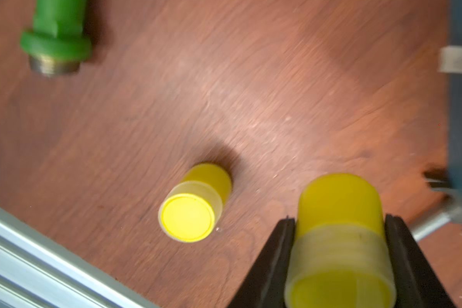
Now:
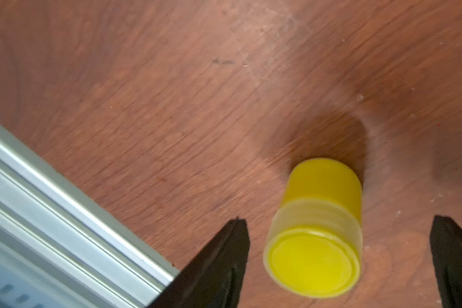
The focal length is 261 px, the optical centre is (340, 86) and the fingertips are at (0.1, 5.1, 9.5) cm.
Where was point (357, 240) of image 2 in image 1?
[216, 203]
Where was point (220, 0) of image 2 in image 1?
[124, 85]
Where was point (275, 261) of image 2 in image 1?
[164, 217]
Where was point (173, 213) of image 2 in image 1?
[111, 231]
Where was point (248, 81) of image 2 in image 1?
[148, 126]
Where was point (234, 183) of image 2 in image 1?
[151, 196]
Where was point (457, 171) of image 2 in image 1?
[280, 154]
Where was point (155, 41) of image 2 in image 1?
[88, 115]
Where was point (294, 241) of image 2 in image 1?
[176, 202]
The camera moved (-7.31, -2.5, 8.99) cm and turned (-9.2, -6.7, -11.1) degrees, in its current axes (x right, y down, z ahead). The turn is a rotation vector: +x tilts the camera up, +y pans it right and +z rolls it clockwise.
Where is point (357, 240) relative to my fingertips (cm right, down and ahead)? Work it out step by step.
In image 1: (216, 203)
Lens distortion: small
With the camera's turn undone = (216, 203) rotated by (9.2, 6.7, 11.1) degrees = (242, 131)
Disparity in x = 242 − 357 = -115 px
Pixels from centre = 242 − 340 = -98 px
Depth = (focal length × move right − pixels from centre × move ahead) / disparity = (261 × (-7.31) − (-98) × 8.99) / (-115) = (-1907.91 − (-881.02)) / (-115) = -1026.89 / (-115) = 8.9 cm
Right of the camera ≈ 0.6 cm
Down from the camera ≈ 4.9 cm
Offset = (right, down, depth) − fingertips = (0.6, 4.9, 8.9) − (0.1, 5.1, 9.5) = (0.5, -0.2, -0.6) cm
Would the fingertips close on that exact spot? yes
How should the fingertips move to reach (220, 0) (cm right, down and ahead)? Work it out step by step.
In image 1: (124, 85)
Lens distortion: small
With the camera's turn undone = (124, 85) rotated by (9.2, 6.7, 11.1) degrees = (174, 8)
Disparity in x = 174 − 220 = -46 px
Pixels from centre = 174 − 340 = -166 px
Depth = (focal length × move right − pixels from centre × move ahead) / disparity = (261 × (-7.31) − (-166) × 8.99) / (-46) = (-1907.91 − (-1492.34)) / (-46) = -415.57 / (-46) = 9.0 cm
Right of the camera ≈ -4.1 cm
Down from the camera ≈ -2.8 cm
Offset = (right, down, depth) − fingertips = (-4.1, -2.8, 9.0) − (0.1, 5.1, 9.5) = (-4.2, -7.9, -0.5) cm
Would the fingertips close on that exact spot? no
